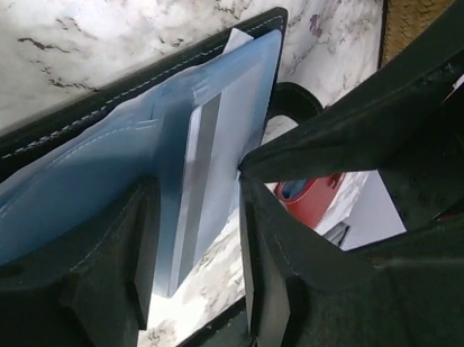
Q: How far do I shift left or right to line up with the card holder at column 24, row 152? In cm, please. Roughly is fine.
A: Left 4cm
Q: By how much should the gripper move forward to bring its tips level with the credit cards at column 217, row 138? In cm, please. Roughly is fine.
A: 2cm
